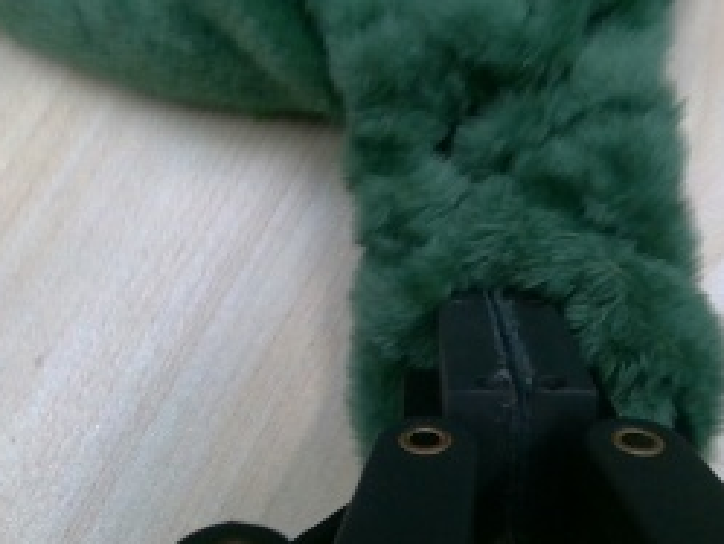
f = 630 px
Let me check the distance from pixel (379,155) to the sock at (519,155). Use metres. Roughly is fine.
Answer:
0.02 m
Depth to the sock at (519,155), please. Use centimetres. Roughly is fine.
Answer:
10 cm
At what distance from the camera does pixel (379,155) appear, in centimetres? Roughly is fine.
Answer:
10 cm
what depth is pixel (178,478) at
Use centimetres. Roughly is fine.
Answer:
11 cm
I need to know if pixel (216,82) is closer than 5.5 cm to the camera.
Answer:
Nope
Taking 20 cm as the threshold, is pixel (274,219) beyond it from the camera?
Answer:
Nope
